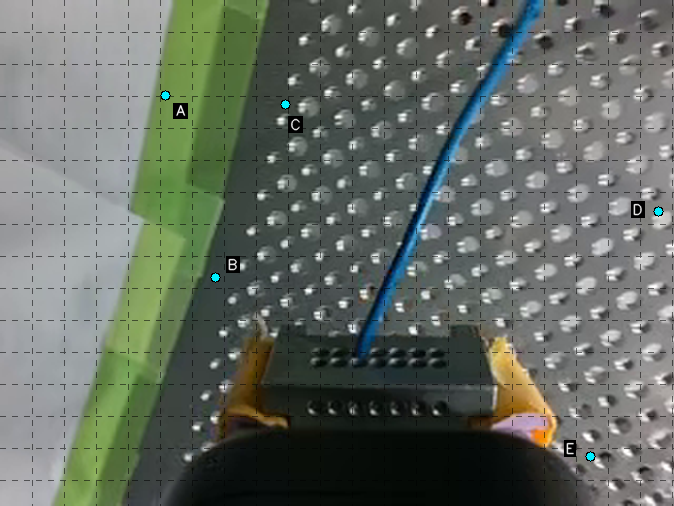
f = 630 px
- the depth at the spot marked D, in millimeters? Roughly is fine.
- ~289 mm
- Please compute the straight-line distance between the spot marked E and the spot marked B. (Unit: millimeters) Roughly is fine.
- ~218 mm
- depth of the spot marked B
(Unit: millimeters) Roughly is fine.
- ~352 mm
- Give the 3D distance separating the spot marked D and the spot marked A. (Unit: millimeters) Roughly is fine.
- ~254 mm
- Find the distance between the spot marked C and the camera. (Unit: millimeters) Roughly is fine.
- ~327 mm
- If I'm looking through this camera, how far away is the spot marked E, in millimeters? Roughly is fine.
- ~314 mm
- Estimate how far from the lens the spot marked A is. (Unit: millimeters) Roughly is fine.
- ~344 mm
